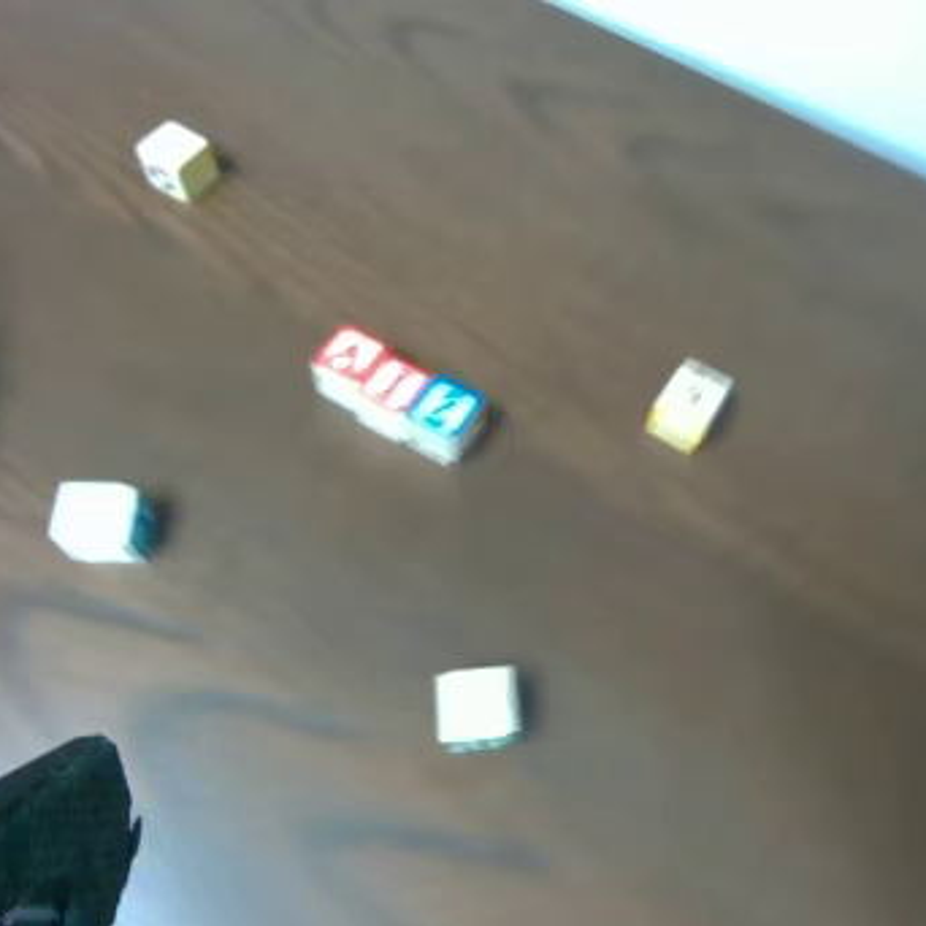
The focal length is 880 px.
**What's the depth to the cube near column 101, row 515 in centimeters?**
Approx. 42.1 cm.

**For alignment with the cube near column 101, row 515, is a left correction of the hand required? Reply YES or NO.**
YES.

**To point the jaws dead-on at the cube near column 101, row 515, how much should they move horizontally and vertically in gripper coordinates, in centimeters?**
Left: 21.4 cm / down: 11.8 cm.

